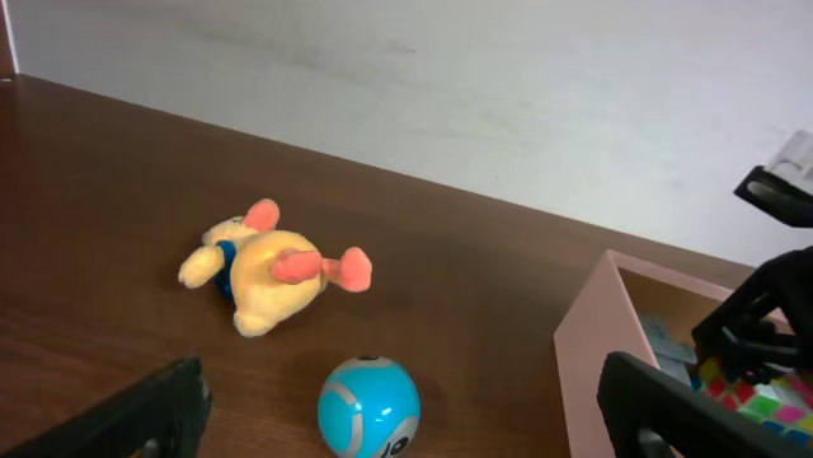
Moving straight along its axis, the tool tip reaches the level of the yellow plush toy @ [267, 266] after 16.7 cm.
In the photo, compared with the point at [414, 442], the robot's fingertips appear higher.
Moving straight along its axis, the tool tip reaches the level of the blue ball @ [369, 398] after 8.4 cm.
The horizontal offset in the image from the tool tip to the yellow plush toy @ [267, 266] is 9.5 cm left.
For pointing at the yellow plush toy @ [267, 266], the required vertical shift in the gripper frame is down.
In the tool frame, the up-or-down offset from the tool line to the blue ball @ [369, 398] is 10.2 cm down.
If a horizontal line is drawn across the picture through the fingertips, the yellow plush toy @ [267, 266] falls above it.
